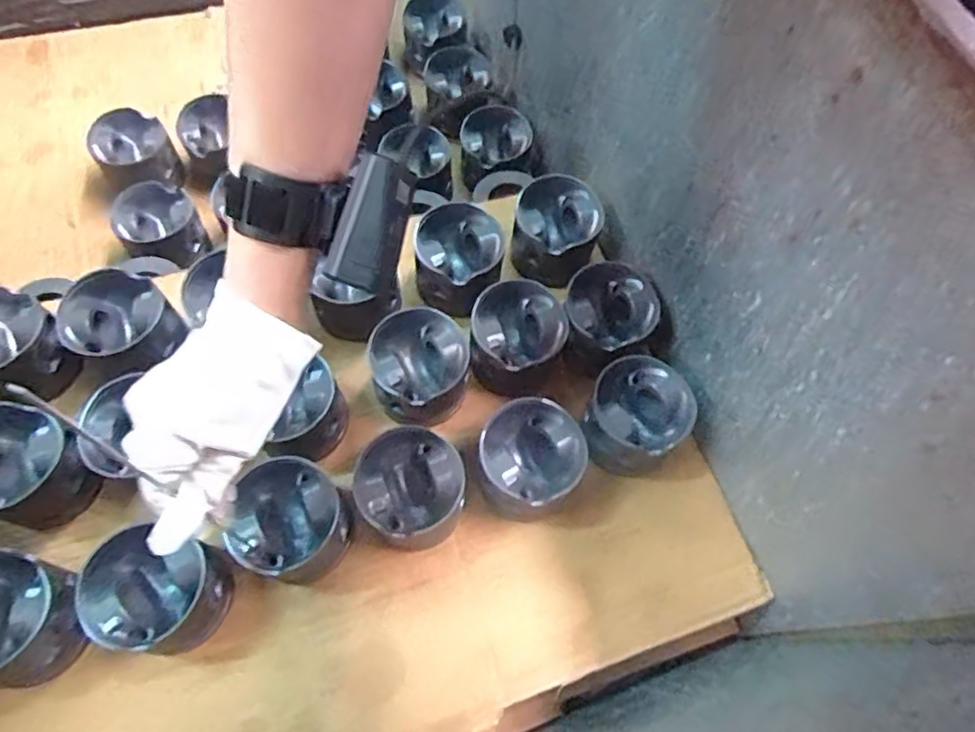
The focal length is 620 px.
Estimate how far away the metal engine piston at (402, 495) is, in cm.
53.0
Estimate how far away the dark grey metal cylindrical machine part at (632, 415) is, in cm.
57.1
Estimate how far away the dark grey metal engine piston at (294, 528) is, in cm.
51.3
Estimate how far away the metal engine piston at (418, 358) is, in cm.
57.8
